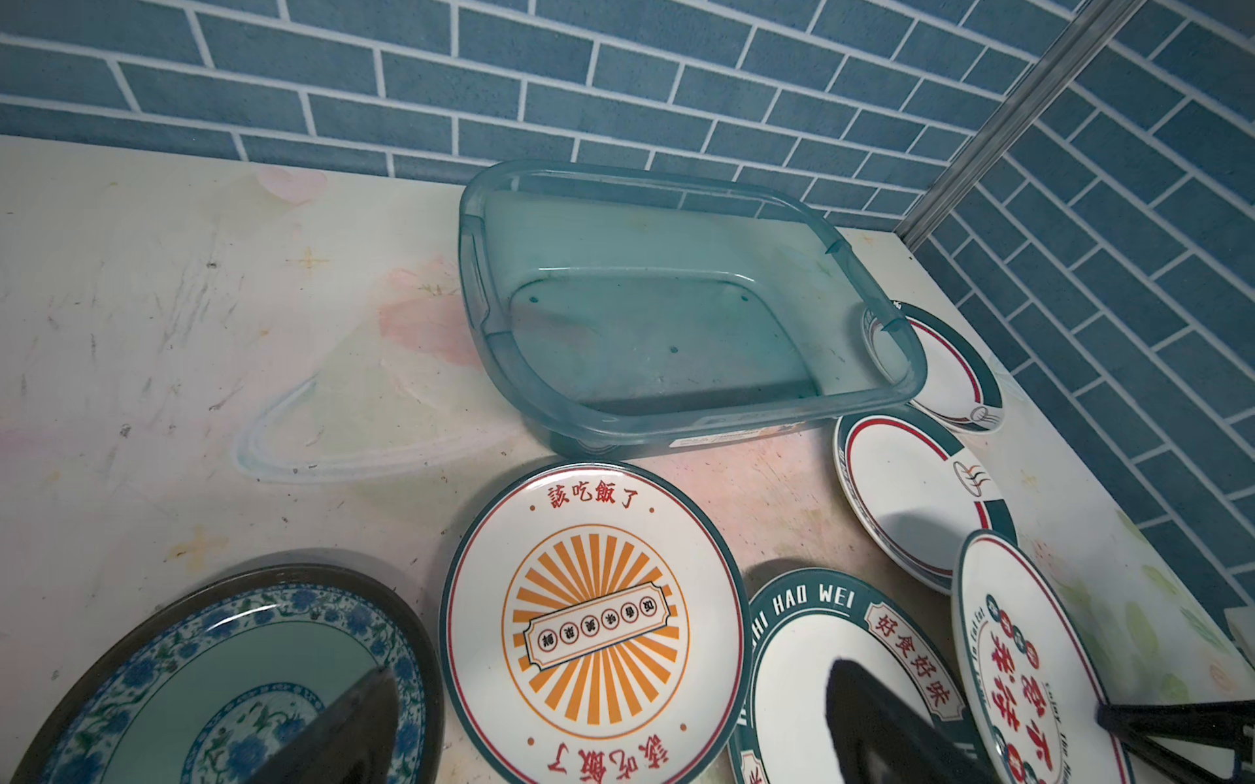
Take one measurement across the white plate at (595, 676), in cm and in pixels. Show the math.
Physical size ≈ 18.0 cm
Edges: (441, 622), (744, 622)
Size in the image = 744 − 441 = 303 px
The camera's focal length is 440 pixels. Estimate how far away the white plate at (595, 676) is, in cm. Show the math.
Depth = focal length × physical size ÷ size in the image = 440 × 18.0 ÷ 303 = 26.1 cm
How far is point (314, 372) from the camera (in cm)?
30.3
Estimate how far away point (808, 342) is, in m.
0.473
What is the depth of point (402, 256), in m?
0.379
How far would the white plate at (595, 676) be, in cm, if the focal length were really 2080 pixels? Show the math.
Depth = focal length × physical size ÷ size in the image = 2080 × 18.0 ÷ 303 = 123.6 cm
